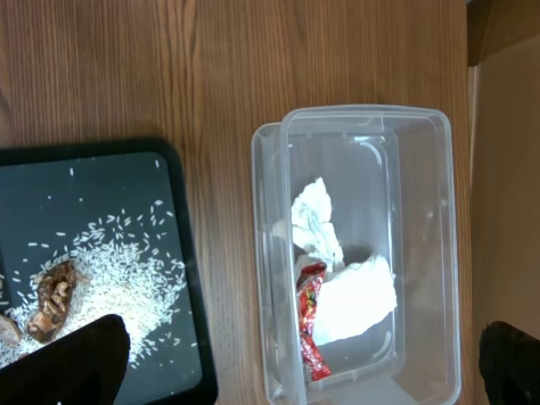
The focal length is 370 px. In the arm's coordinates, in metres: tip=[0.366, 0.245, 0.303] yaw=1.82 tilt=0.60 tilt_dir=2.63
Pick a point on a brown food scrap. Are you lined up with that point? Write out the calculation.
Brown food scrap: pixel (58, 280)
Spot straight below the gripper: (175, 228)
Gap right in the picture ≈ -0.099 m
Gap up in the picture ≈ -0.041 m
Picture right, in the arm's axes = (cos(yaw), sin(yaw)) = (cos(1.82), sin(1.82)) = (-0.247, 0.969)
Picture up, in the arm's axes = (-sin(yaw), cos(yaw)) = (-0.969, -0.247)
Move = gap right × picture right + gap up × picture up = -0.099 × (-0.247, 0.969) + (-0.041) × (-0.969, -0.247) = (0.064, -0.086) m
Target = tip + move = (0.366, 0.245) + (0.064, -0.086) = (0.430, 0.159) m
Length of the move = √(0.064² + (-0.086)²) = 0.107 m
Lined up (within 0.02 m)? 0.107 ≥ 0.02, so no
